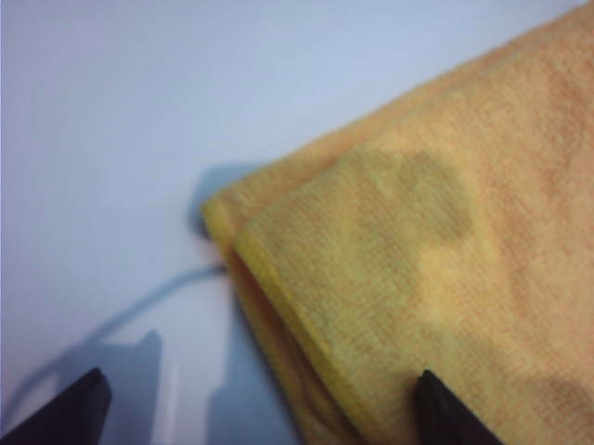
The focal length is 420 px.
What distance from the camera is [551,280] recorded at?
0.110m

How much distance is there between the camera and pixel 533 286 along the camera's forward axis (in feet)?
0.360

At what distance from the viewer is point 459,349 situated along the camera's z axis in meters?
0.104

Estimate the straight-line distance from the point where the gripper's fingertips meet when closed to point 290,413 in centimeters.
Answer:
3.8

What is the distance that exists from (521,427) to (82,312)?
13.1 centimetres

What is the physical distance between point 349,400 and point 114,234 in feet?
0.302

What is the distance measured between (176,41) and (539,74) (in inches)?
4.53

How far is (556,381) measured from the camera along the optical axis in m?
0.107

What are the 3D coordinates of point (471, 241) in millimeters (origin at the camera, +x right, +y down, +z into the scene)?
(43, 5, 109)

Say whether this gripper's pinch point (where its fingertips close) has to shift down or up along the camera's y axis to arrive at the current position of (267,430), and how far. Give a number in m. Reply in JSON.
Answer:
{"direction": "down", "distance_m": 0.026}

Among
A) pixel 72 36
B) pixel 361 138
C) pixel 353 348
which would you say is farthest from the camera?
pixel 72 36

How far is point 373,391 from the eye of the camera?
10.0 centimetres

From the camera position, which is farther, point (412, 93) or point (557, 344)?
point (412, 93)

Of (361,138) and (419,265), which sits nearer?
(419,265)

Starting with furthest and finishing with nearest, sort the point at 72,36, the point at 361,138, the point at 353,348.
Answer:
the point at 72,36 → the point at 361,138 → the point at 353,348

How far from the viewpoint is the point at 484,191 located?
0.365ft

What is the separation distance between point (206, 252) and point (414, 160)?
7.0 centimetres

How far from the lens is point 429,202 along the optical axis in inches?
4.30

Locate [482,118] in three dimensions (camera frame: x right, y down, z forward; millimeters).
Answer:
(48, -28, 114)

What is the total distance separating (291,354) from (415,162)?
6.1 centimetres

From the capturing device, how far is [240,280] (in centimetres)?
12.0

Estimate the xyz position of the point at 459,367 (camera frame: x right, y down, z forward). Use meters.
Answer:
(0.038, 0.036, 0.103)

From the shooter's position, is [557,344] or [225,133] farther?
[225,133]

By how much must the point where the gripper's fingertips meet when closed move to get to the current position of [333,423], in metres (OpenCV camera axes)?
(0.017, 0.015, 0.014)

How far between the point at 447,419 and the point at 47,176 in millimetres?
143

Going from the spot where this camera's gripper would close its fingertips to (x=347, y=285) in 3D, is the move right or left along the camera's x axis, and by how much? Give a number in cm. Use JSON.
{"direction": "right", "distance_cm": 2.0}

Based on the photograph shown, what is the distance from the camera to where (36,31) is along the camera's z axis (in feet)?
0.510
